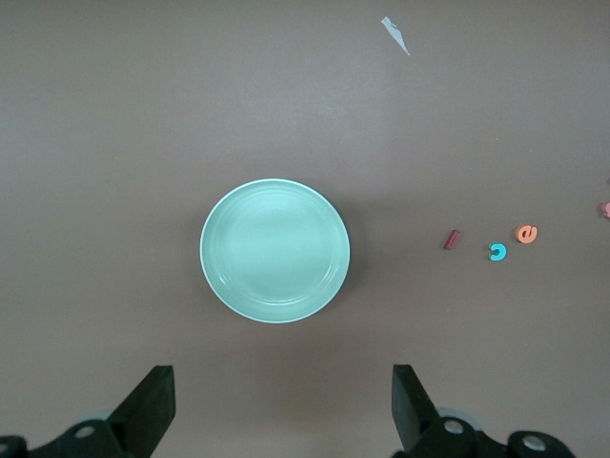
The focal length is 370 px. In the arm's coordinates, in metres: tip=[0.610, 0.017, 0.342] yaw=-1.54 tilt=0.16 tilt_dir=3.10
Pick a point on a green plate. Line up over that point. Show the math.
Green plate: at (275, 250)
Spot straight below the gripper: (302, 217)
Gap right in the picture ~ -0.038 m
Gap up in the picture ~ -0.046 m
Picture right, in the arm's axes = (cos(yaw), sin(yaw)) = (cos(-1.54), sin(-1.54)) = (0.031, -1.000)
Picture up, in the arm's axes = (-sin(yaw), cos(yaw)) = (1.000, 0.031)
Move = gap right * picture right + gap up * picture up = -0.038 * (0.031, -1.000) + (-0.046) * (1.000, 0.031) = (-0.047, 0.037) m
Goal = tip + move = (0.610, 0.017) + (-0.047, 0.037) = (0.563, 0.054) m
Length of the move = sqrt((-0.047)**2 + 0.037**2) = 0.060 m
Lined up before moving (within 0.02 m)? 0.060 >= 0.02, so no
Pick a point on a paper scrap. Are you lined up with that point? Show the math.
Paper scrap: at (396, 35)
Spot straight below the gripper: (302, 217)
Gap right in the picture ~ 0.121 m
Gap up in the picture ~ 0.224 m
Picture right, in the arm's axes = (cos(yaw), sin(yaw)) = (cos(-1.54), sin(-1.54)) = (0.031, -1.000)
Picture up, in the arm's axes = (-sin(yaw), cos(yaw)) = (1.000, 0.031)
Move = gap right * picture right + gap up * picture up = 0.121 * (0.031, -1.000) + 0.224 * (1.000, 0.031) = (0.228, -0.114) m
Goal = tip + move = (0.610, 0.017) + (0.228, -0.114) = (0.838, -0.097) m
Length of the move = sqrt(0.228**2 + (-0.114)**2) = 0.255 m
Lined up (within 0.02 m)? 0.255 >= 0.02, so no
